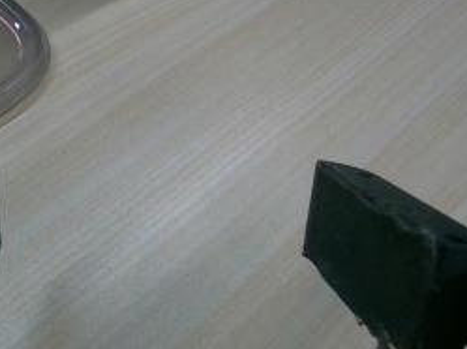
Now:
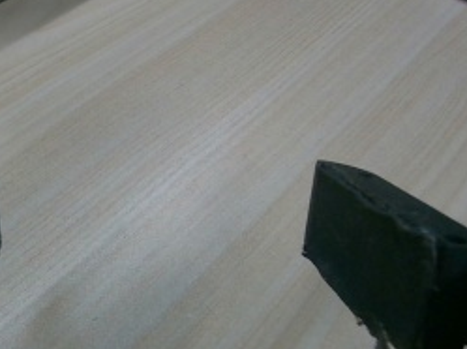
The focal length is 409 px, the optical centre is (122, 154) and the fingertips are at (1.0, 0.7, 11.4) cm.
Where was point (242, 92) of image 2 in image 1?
[314, 72]
